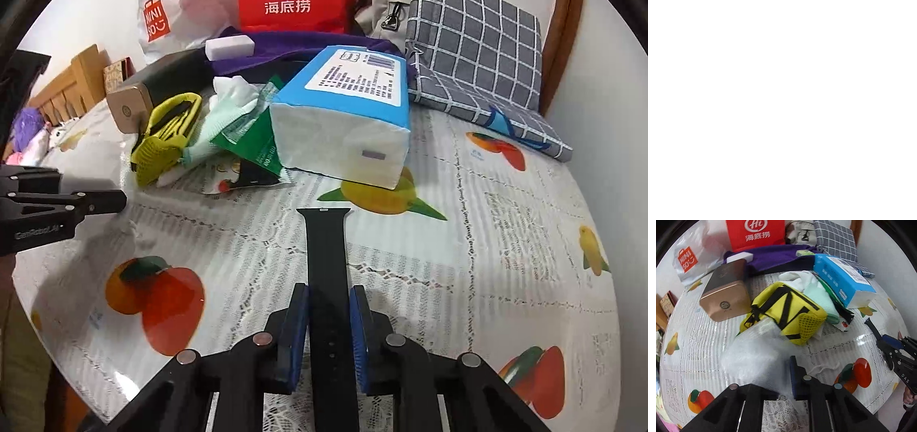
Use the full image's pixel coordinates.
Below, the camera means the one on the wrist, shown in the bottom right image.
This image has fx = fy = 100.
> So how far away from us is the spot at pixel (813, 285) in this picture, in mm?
157
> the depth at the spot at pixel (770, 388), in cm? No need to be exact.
8
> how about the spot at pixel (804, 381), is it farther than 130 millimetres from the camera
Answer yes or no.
no
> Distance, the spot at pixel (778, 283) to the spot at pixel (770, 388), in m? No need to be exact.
0.15
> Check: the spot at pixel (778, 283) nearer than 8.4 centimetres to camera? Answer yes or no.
no
